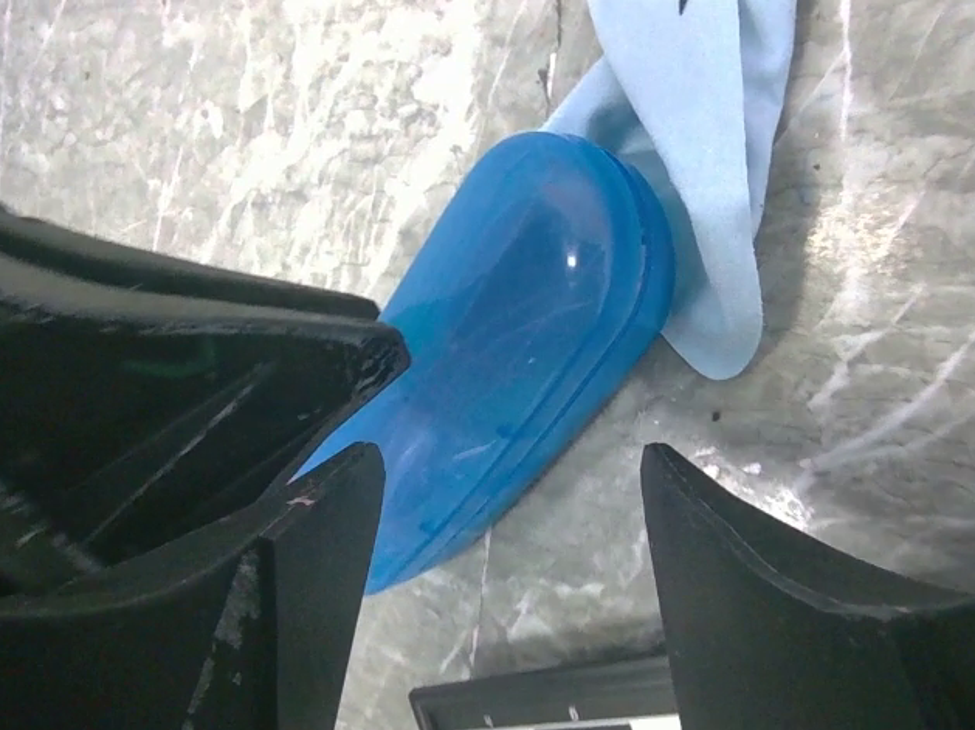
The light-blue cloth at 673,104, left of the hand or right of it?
right
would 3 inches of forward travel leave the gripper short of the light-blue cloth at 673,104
no
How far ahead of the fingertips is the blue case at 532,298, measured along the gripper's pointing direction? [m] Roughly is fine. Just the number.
0.03
